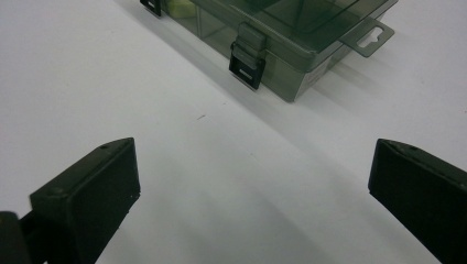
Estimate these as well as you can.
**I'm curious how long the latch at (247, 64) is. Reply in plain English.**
In real life, the latch at (247, 64) is about 3.9cm long.

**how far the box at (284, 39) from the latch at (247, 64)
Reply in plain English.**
Measured point to point, the box at (284, 39) and the latch at (247, 64) are 3.1cm apart.

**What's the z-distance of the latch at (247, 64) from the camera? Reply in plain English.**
From the viewpoint of this photo, the latch at (247, 64) is 15.7cm away.

